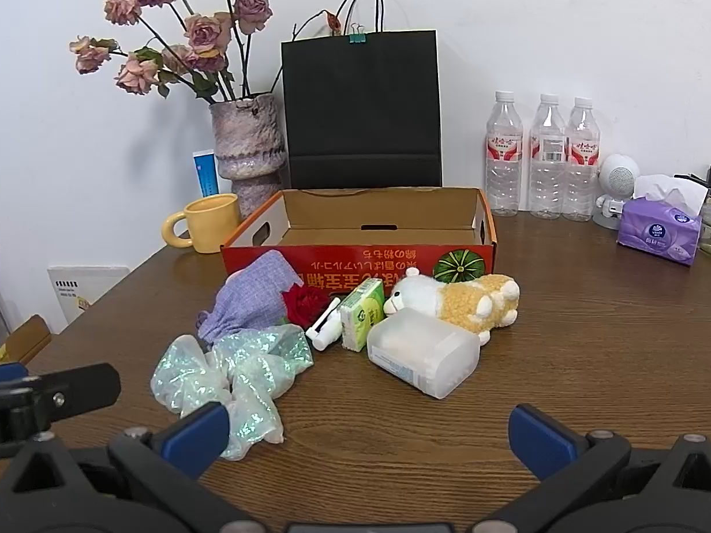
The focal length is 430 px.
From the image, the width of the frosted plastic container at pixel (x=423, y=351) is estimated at 6.5 centimeters.
